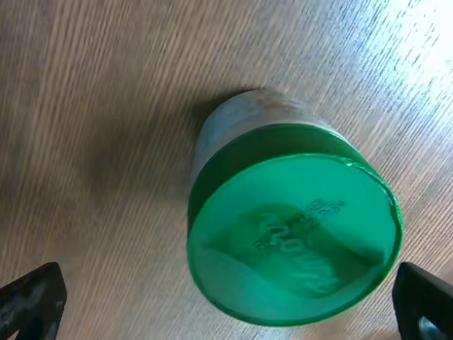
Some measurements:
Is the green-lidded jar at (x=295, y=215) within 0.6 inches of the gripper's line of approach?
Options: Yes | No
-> No
